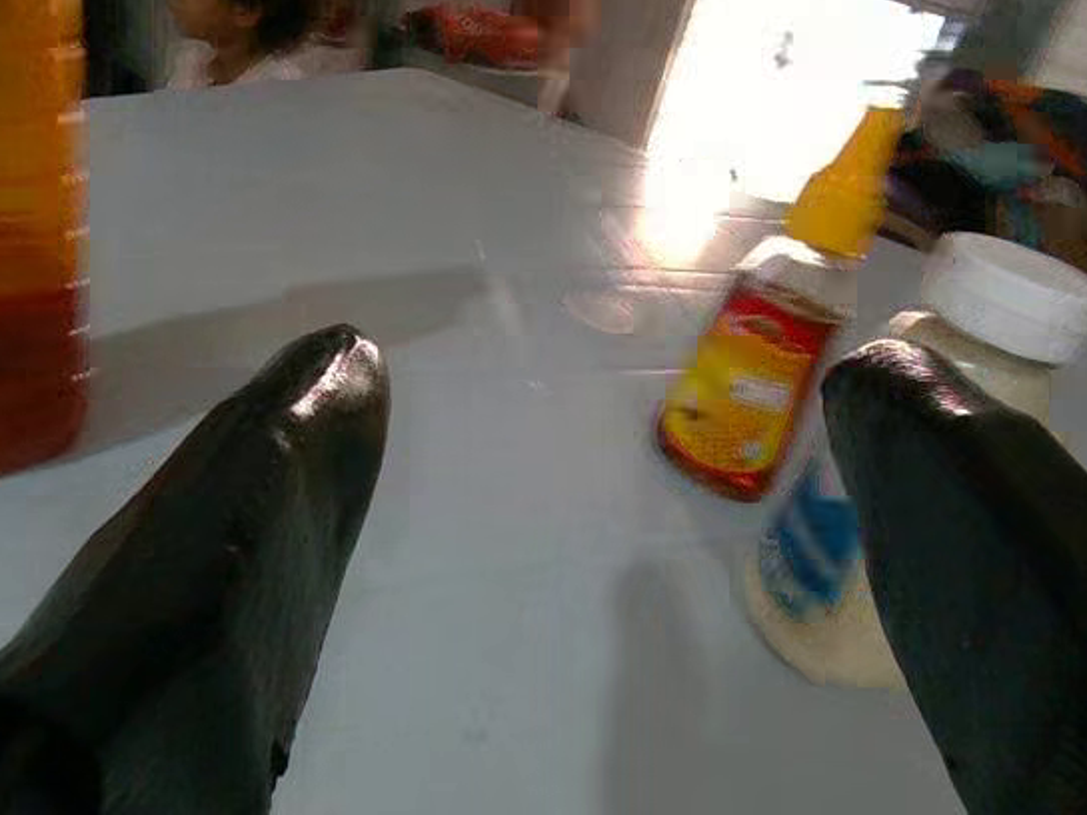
Moving the sauce bottle over to the white cap at (1006, 294) requires a horizontal shift in the frame to the right.
The way the sauce bottle must go, vertically in the frame, to land at the white cap at (1006, 294) is up.
the white cap at (1006, 294) is the destination; in depth from the camera, the sauce bottle goes closer
